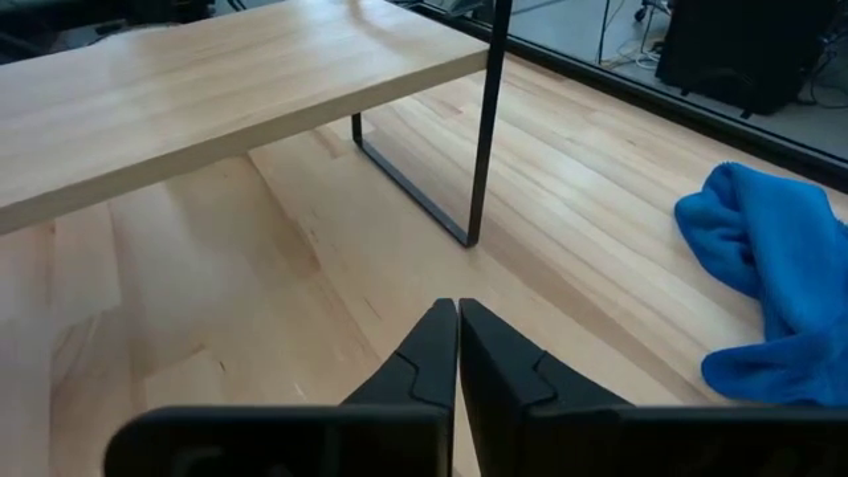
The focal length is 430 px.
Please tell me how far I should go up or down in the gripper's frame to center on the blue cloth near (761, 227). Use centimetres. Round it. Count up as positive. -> -3
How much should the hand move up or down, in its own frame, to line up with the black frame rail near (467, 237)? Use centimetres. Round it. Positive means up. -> -6
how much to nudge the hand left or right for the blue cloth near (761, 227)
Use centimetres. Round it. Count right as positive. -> 21
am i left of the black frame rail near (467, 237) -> yes
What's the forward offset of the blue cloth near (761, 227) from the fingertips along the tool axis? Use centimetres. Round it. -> 17
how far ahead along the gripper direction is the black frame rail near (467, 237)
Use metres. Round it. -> 0.22
